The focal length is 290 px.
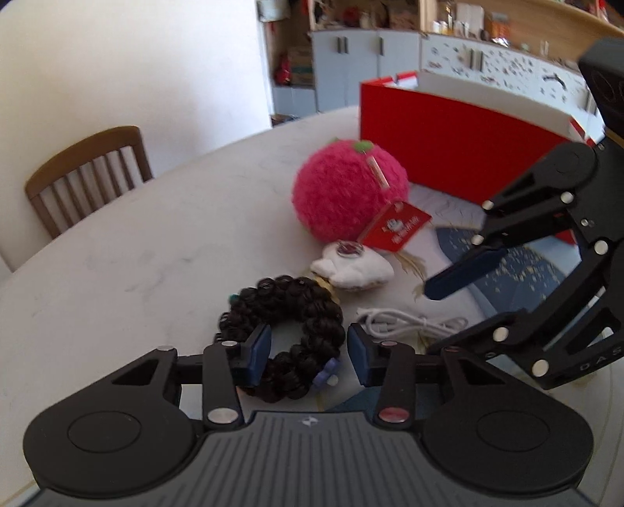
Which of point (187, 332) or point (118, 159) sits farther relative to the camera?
point (118, 159)

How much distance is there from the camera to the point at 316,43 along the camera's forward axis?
200.6 centimetres

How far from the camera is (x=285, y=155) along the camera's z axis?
0.39m

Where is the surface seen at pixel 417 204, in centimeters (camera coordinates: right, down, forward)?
(11.1, -5.7, 28.3)

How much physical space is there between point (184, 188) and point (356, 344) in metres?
0.32

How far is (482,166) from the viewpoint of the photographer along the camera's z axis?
0.25 metres

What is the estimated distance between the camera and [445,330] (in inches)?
6.60

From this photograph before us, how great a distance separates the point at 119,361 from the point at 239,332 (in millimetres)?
105

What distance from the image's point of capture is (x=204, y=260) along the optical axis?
24.2 cm

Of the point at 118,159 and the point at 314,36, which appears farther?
the point at 314,36

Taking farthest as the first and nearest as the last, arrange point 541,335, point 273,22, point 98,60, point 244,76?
1. point 273,22
2. point 244,76
3. point 98,60
4. point 541,335

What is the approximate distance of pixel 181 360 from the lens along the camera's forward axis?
3.56 inches

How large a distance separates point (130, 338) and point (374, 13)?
271.0 centimetres

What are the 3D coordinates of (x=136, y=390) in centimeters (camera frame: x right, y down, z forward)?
(-4.5, 3.4, 6.2)

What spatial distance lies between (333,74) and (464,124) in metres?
2.37

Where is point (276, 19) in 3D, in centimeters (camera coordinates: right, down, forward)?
(-31.9, -234.5, 212.3)

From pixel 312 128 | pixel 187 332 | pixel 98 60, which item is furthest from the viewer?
pixel 98 60

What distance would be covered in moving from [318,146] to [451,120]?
8.40 inches

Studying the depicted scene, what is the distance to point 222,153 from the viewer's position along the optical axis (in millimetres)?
416

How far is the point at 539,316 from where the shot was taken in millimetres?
91

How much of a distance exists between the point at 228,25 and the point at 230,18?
3.8cm

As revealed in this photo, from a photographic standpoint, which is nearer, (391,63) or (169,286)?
(169,286)

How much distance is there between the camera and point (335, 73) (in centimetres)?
209.1
